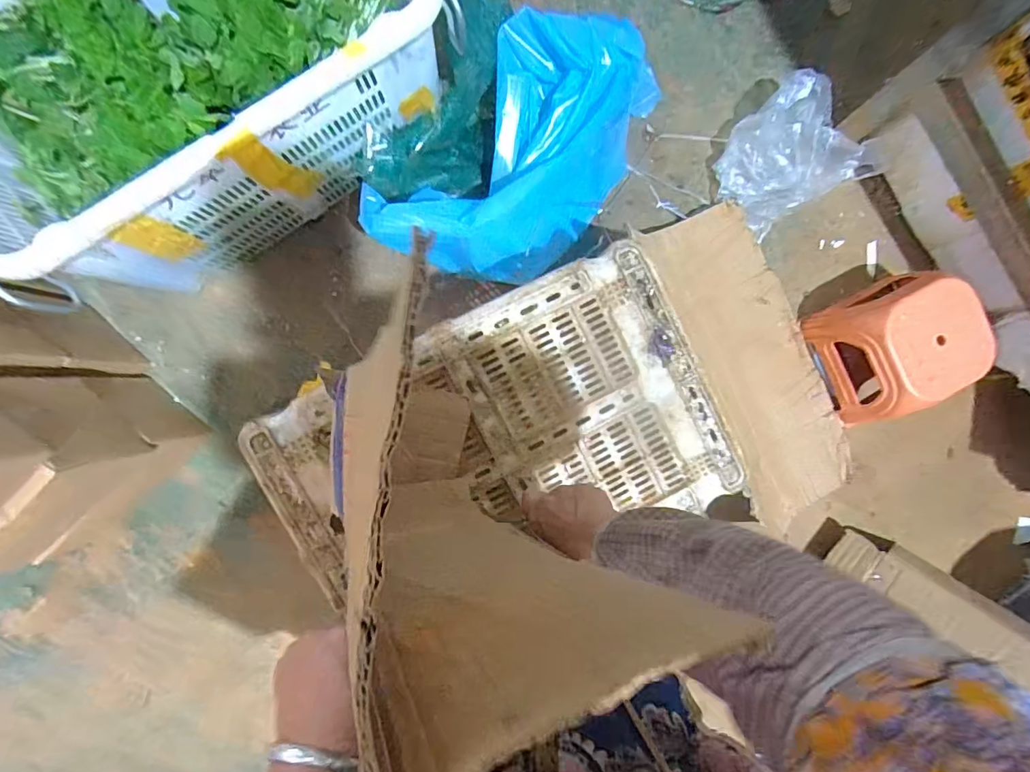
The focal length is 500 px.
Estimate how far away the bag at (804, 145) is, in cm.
98.8
